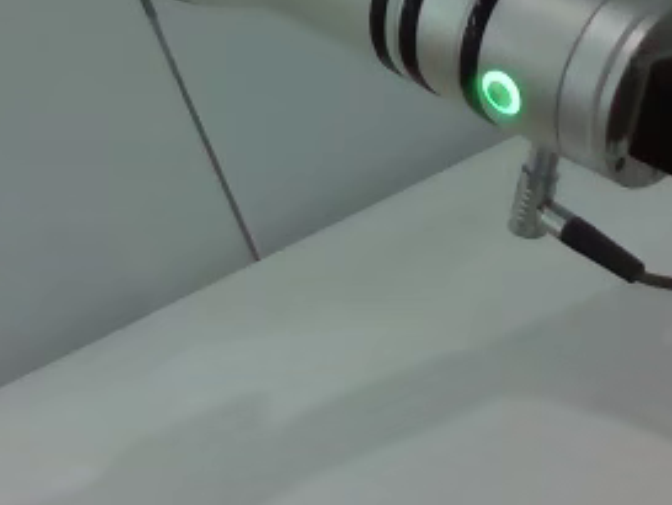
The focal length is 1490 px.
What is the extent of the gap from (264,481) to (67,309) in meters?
0.283

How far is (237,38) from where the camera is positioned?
2.897ft

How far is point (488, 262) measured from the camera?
771mm

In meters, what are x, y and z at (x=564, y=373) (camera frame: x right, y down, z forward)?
(0.094, 0.049, 0.631)

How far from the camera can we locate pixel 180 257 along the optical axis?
0.892 metres

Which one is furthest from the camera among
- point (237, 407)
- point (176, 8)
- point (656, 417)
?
point (176, 8)

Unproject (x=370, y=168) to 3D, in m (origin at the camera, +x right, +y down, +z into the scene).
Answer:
(0.022, -0.052, 0.930)

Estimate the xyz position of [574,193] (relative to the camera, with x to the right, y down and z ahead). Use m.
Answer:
(0.129, -0.033, 0.826)

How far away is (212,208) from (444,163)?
0.154 m

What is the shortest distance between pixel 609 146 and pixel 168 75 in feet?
1.596

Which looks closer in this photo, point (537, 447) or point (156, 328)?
point (537, 447)

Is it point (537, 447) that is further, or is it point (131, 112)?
point (131, 112)

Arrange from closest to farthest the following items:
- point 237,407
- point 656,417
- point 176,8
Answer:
point 656,417 → point 237,407 → point 176,8

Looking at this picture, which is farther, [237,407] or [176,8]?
[176,8]

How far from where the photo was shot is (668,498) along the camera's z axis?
51.8 cm

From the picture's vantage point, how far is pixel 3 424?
796mm

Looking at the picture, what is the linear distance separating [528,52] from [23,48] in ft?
1.561

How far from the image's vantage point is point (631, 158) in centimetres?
42.5

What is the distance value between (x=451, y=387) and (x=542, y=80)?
0.252 m

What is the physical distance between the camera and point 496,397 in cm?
63.0

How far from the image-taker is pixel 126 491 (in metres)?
0.668

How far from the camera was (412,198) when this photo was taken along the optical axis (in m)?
0.914

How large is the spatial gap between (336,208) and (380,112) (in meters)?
0.066
